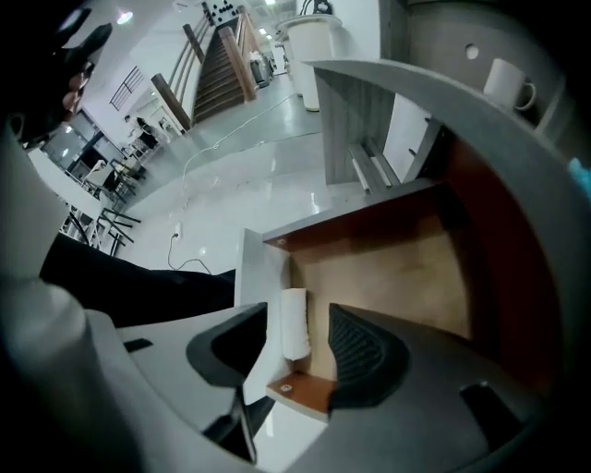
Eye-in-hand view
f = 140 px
the spot at pixel column 324, row 257 distance from lens ... 18 cm
greater camera distance (the spot at pixel column 267, row 197, the spot at pixel column 303, row 301) ... the spot at pixel column 267, row 197
dist the spot at pixel column 324, row 257 to the spot at pixel column 233, row 315 ... 14 cm
the spot at pixel column 181, row 234 depth from viewpoint ... 100 cm
range the spot at pixel column 181, row 234 to the spot at pixel column 303, row 301 ... 135 cm
